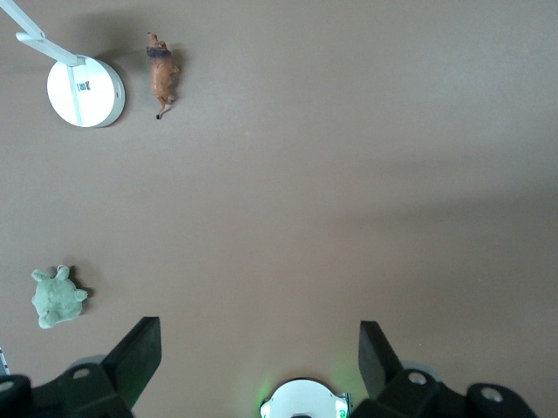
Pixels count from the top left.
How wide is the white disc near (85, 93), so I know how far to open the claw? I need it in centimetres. 12.4 cm
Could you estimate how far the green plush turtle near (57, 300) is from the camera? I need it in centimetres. 65.0 cm
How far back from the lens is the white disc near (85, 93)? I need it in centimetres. 57.4 cm
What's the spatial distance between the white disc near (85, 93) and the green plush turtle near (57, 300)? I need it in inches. 15.6 in
